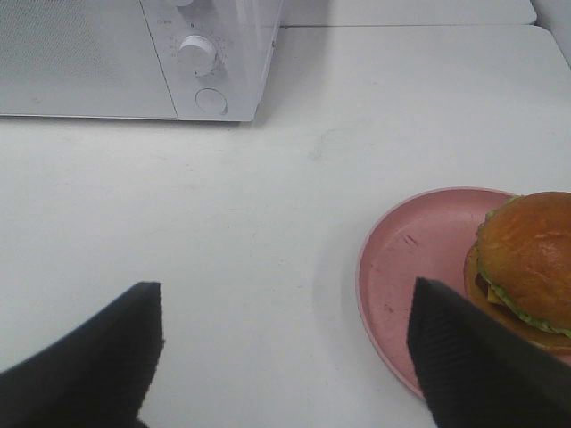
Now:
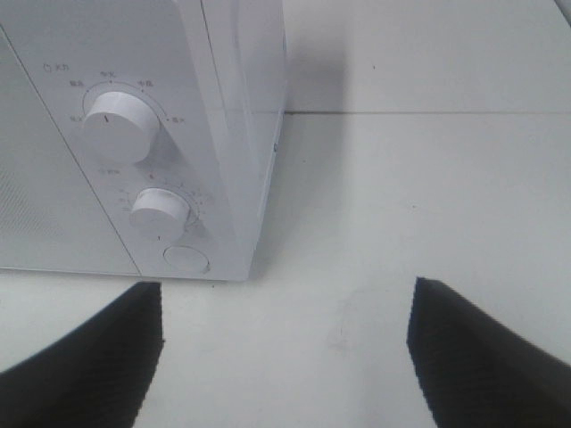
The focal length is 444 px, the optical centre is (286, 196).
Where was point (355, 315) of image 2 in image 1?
[328, 143]
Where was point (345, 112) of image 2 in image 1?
[328, 26]
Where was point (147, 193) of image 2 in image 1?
[189, 38]
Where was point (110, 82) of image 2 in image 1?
out of view
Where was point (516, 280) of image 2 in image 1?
[441, 122]
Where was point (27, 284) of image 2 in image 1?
[95, 131]
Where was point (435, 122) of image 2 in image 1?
[397, 30]
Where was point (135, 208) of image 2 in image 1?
[181, 47]
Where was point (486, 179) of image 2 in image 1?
[430, 65]
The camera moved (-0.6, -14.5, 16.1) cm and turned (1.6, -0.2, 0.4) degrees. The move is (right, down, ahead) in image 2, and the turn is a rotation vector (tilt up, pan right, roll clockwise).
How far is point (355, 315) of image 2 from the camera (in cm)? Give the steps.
In image 1: (328, 143)
Lens distortion: small
With the camera's turn undone = (328, 143) rotated by (-1.6, 0.2, -0.4) degrees = (329, 155)
Parallax in y = 155 - 315 = -160 px
Pixels from centre = 155 - 196 = -41 px
Depth = (focal length * move down - pixels from centre * move ahead) / parallax = (444 * (-14.5) - (-41) * 16.1) / (-160) = (-6438 - (-660.1)) / (-160) = -5777.9 / (-160) = 36.1 cm
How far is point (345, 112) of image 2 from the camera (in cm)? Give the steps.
In image 1: (328, 26)
Lens distortion: small
With the camera's turn undone = (328, 26) rotated by (-1.6, 0.2, -0.4) degrees = (328, 40)
Parallax in y = 40 - 112 = -72 px
Pixels from centre = 40 - 196 = -156 px
Depth = (focal length * move down - pixels from centre * move ahead) / parallax = (444 * (-14.5) - (-156) * 16.1) / (-72) = (-6438 - (-2511.6)) / (-72) = -3926.4 / (-72) = 54.5 cm
